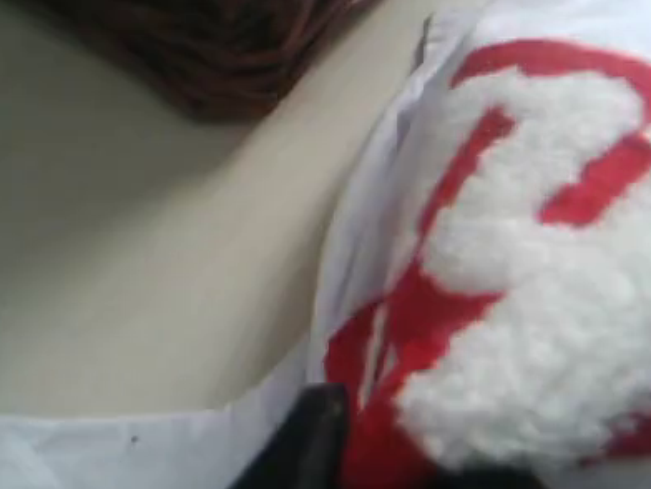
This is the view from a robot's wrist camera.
Checking: how far is the surface at (141, 336) from the surface at (341, 469)? Tell me briefly.
Approximately 13.5 centimeters.
Between the surface at (128, 227) and the surface at (394, 42), how far is it? Answer in a sentence.
The distance is about 11.5 centimeters.
Depth estimate for the surface at (103, 311), please. Tell me briefly.
Roughly 22.5 centimeters from the viewpoint.
